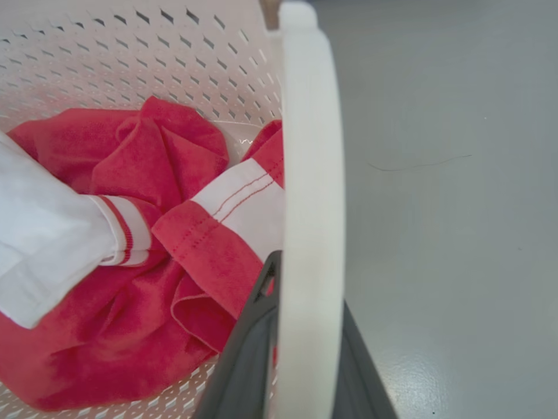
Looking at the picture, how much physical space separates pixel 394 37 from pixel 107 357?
10.60 inches

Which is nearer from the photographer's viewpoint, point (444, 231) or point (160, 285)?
point (160, 285)

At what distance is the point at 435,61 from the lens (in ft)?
0.61

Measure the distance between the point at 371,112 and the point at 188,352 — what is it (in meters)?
0.19

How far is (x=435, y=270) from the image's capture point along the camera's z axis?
188 mm

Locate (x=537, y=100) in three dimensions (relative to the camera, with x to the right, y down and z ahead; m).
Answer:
(0.168, -0.071, 0.172)

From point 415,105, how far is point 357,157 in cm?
5.3

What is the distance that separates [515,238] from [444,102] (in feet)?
0.33

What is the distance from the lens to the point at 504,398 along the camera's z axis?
0.17 metres

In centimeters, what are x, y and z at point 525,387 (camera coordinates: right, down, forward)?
(16.1, 11.7, 17.3)

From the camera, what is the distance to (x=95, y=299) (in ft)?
0.46

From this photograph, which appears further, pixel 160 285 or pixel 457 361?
pixel 457 361

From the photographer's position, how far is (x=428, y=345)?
0.19 metres

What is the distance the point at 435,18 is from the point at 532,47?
2.56 inches

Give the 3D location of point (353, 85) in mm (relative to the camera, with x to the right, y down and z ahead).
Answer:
(53, -88, 198)

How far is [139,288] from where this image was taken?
15.0 centimetres

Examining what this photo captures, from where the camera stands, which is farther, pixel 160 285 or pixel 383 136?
pixel 383 136

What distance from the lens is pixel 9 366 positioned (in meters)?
0.15

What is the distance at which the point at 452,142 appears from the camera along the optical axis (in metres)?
0.18

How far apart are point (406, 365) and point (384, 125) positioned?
0.545 feet

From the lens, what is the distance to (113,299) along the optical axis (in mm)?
148
